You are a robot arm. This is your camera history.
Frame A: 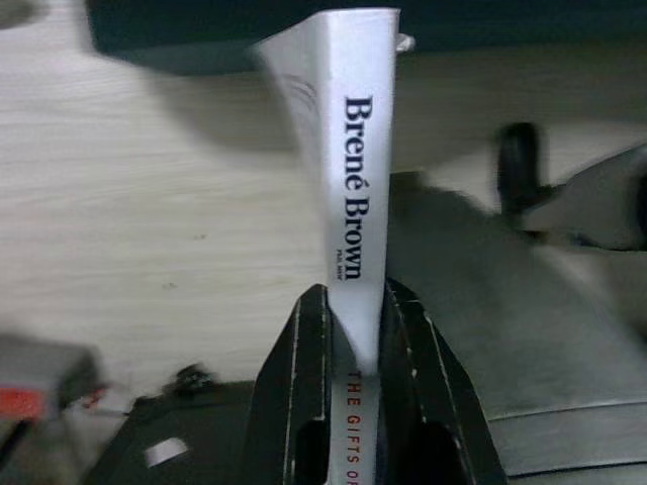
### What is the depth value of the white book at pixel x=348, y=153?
roughly 7.5 cm

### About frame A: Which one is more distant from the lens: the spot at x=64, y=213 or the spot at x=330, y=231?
the spot at x=64, y=213

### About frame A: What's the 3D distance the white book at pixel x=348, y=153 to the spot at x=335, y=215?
roughly 1.2 cm

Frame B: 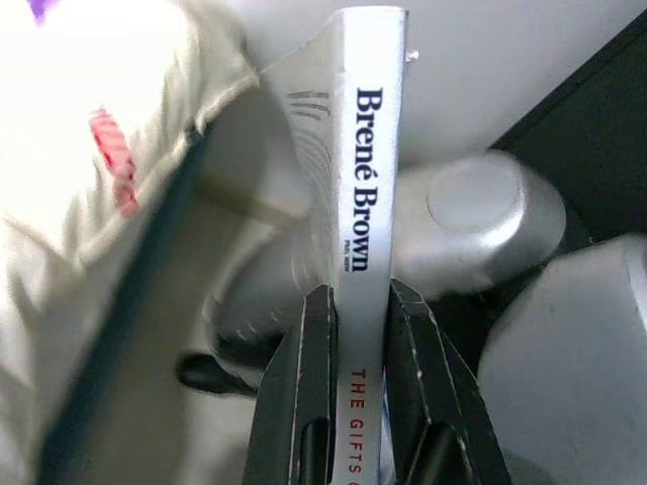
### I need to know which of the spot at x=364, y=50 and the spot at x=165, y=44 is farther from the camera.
the spot at x=165, y=44

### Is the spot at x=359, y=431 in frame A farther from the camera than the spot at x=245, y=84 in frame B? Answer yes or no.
no

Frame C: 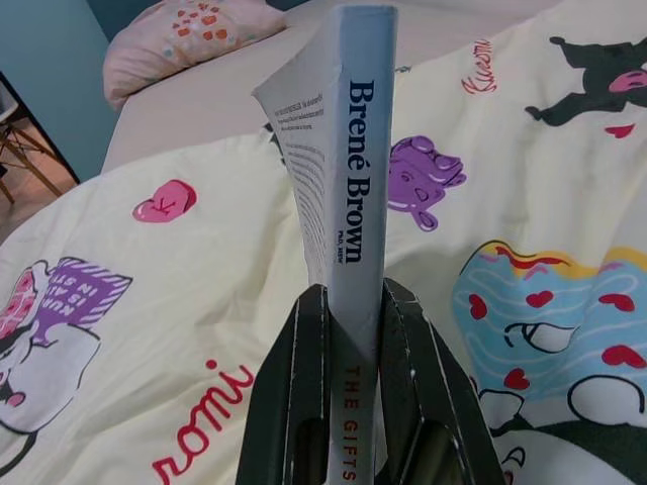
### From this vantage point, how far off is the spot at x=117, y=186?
roughly 50.8 cm

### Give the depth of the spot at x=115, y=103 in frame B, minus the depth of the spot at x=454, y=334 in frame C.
11.9 cm

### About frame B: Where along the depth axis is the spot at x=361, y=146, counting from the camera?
roughly 7.9 cm

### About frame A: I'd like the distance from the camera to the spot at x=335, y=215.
roughly 8.0 cm

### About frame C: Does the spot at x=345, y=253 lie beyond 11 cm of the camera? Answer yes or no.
no

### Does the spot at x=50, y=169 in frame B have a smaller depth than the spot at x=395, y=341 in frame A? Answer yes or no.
no

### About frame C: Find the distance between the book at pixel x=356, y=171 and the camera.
roughly 8.1 cm

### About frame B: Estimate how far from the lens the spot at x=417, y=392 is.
roughly 7.3 cm

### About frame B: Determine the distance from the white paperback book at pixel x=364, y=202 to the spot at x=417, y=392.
roughly 3.6 cm

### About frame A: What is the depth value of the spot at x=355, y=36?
roughly 6.8 cm

